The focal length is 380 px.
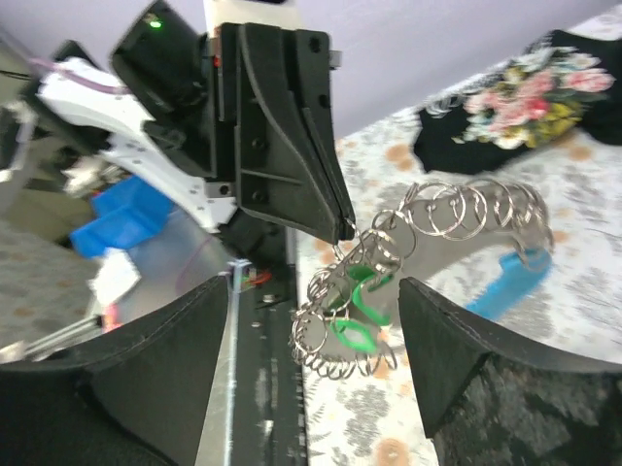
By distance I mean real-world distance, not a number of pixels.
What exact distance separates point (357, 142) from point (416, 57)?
0.202 meters

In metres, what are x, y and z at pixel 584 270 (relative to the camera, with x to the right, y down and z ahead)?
(0.324, 0.040, 0.452)

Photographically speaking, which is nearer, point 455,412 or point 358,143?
point 455,412

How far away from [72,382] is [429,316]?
0.287ft

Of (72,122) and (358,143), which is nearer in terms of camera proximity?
(72,122)

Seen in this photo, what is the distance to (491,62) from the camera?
2.533 ft

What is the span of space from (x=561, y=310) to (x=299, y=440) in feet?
1.197

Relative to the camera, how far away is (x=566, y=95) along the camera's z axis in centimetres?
53.4

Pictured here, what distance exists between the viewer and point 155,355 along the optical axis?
0.271ft

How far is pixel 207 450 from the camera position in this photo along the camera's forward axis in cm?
55.8

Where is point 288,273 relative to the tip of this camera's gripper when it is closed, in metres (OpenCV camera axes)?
(-0.046, 0.045, 0.525)

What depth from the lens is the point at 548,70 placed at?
0.587m

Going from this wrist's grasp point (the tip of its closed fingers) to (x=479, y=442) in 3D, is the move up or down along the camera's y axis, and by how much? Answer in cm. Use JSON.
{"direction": "down", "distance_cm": 2.3}

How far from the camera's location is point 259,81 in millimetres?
192

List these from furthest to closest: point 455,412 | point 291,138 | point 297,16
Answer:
point 297,16
point 291,138
point 455,412

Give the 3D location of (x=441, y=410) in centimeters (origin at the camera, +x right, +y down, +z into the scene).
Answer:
(3.3, 4.5, 9.9)

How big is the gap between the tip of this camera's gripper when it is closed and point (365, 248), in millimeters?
36

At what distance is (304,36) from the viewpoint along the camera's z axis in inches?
8.07

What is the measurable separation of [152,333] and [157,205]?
3.213 feet

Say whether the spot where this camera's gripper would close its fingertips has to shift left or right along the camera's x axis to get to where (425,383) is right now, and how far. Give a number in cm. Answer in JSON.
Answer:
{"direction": "right", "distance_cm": 3.4}

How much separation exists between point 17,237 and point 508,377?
263.4cm

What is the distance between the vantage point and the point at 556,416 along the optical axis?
0.055 meters

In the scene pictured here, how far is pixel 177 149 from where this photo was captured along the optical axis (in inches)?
12.83

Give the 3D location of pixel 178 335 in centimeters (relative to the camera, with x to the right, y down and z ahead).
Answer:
(-3.4, 2.5, 9.6)

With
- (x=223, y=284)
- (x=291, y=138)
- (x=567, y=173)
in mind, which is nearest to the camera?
(x=223, y=284)

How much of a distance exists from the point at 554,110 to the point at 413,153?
23.0cm

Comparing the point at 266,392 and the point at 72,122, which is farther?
the point at 266,392
